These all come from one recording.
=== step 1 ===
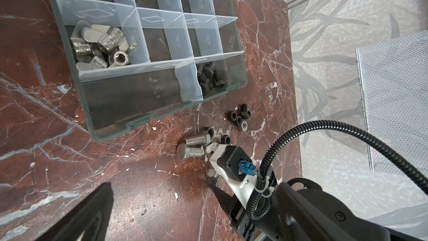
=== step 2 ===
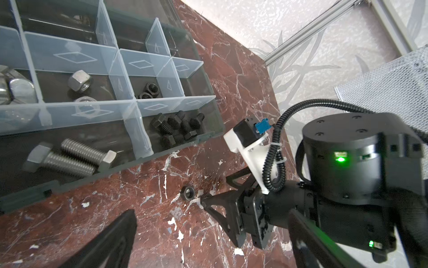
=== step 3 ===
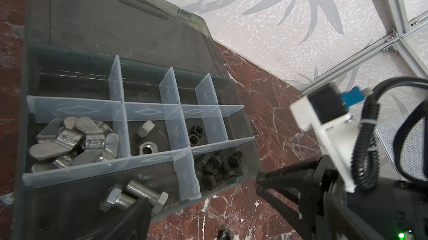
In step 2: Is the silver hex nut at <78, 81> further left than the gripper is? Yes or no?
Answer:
Yes
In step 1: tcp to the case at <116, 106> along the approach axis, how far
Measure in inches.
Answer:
Around 5.3 inches
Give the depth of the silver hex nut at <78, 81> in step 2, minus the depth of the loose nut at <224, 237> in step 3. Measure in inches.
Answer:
-4.3 inches
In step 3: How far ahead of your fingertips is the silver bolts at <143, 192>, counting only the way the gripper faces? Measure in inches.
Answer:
Around 3.5 inches
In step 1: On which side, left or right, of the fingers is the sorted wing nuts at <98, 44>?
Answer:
Left
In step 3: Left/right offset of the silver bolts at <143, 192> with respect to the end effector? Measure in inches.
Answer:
Left by 4.6 inches
